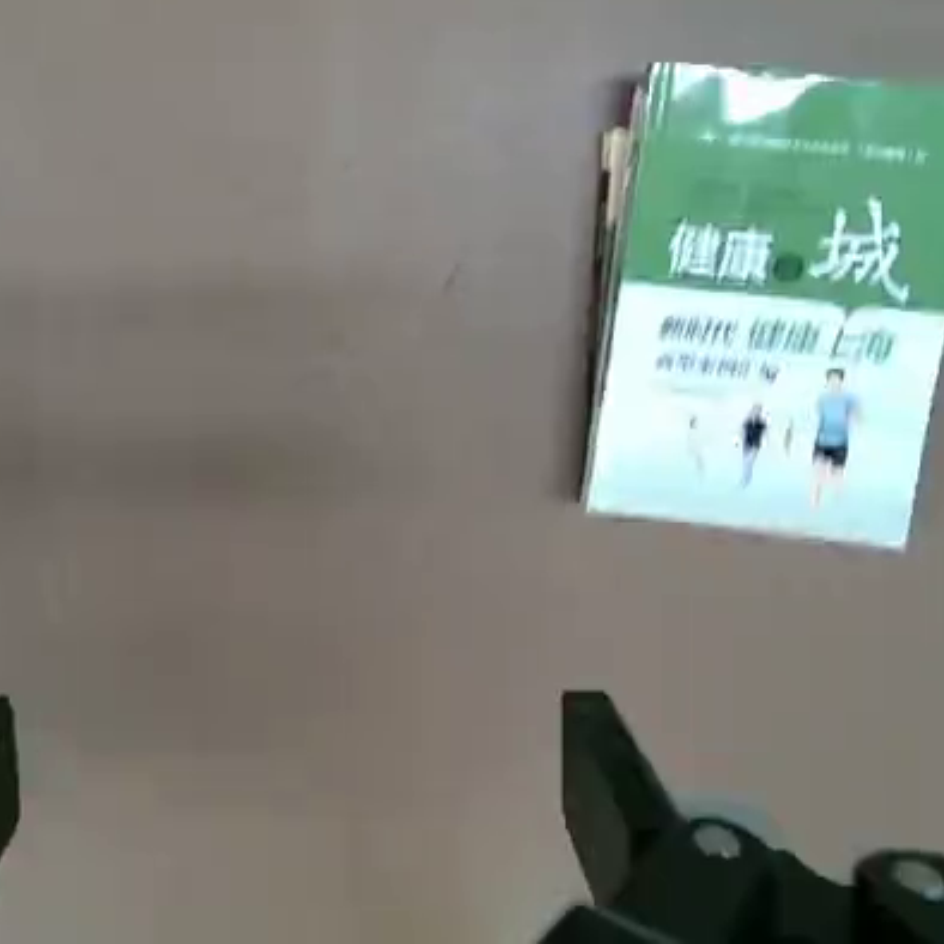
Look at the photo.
is the green-and-white book on the gripper's right side

Yep

How far forward until the jaws are level with the green-and-white book? (Unit: cm) Answer in a sentence.

In the gripper's forward direction, the gap from the tips to the green-and-white book measures 33.5 centimeters.

